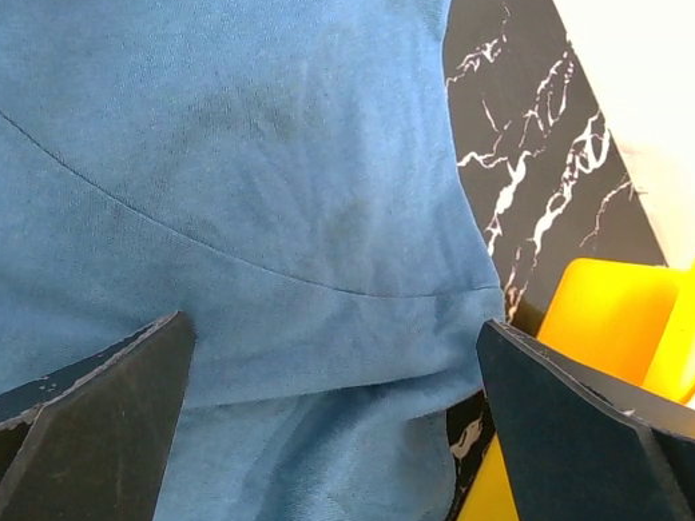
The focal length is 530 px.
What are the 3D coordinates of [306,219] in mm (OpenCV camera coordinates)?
(-13, -13, 165)

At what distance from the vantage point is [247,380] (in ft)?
0.520

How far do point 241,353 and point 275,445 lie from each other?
3.7 centimetres

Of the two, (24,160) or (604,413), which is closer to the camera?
(604,413)

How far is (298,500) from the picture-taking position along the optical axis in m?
0.171

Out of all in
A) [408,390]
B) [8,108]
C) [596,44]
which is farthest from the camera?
[596,44]

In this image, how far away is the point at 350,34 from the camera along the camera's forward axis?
16.9 cm

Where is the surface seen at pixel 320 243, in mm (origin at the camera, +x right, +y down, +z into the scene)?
(-9, -5, 168)

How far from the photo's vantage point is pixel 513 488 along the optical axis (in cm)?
12.0

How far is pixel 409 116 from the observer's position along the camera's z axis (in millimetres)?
187

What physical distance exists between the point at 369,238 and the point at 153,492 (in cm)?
10.0

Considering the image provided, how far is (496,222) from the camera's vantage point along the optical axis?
238mm

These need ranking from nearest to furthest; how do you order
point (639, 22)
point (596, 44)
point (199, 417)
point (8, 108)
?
1. point (8, 108)
2. point (199, 417)
3. point (639, 22)
4. point (596, 44)

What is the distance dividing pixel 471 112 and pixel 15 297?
0.585ft

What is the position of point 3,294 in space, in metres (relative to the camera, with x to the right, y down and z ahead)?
(-0.080, 0.008, 0.118)

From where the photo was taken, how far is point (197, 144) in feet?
0.467

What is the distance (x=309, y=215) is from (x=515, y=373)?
0.079 meters

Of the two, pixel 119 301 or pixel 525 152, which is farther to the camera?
pixel 525 152

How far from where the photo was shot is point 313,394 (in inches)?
6.98

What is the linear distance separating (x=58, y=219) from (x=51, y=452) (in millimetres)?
65

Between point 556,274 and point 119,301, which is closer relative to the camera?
point 119,301

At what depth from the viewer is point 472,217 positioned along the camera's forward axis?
0.208 meters

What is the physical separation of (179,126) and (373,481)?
136 millimetres
